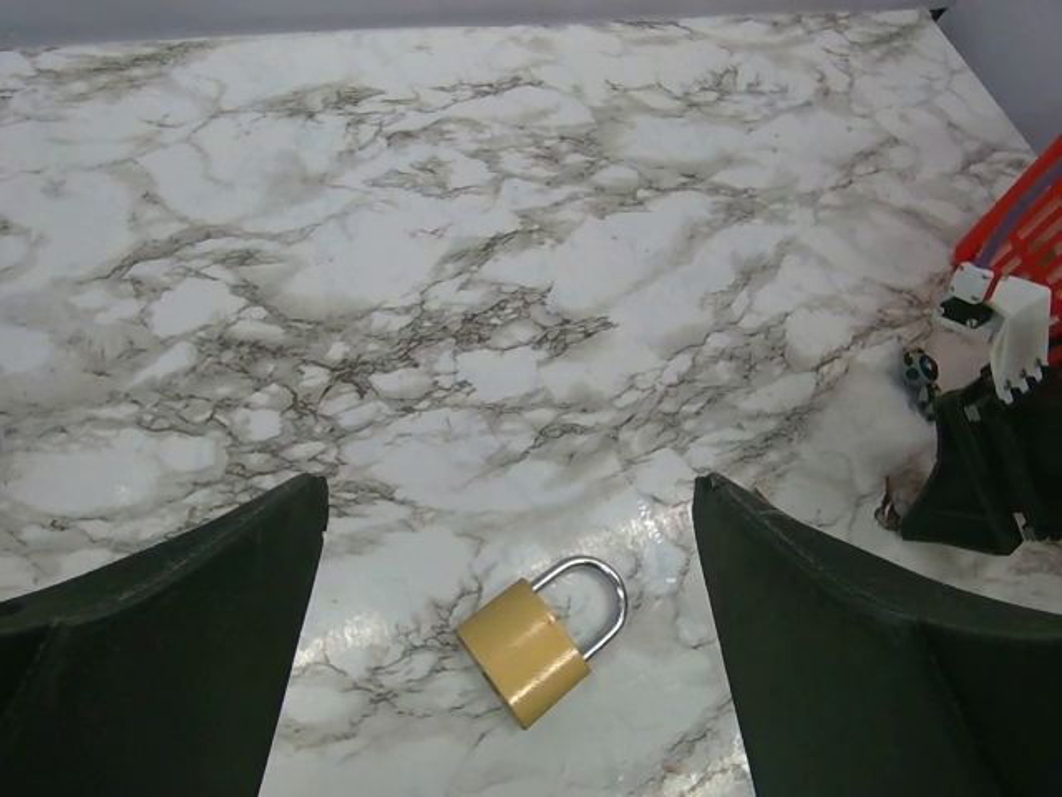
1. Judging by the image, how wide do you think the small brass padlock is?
2.5in
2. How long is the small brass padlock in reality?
4.0in
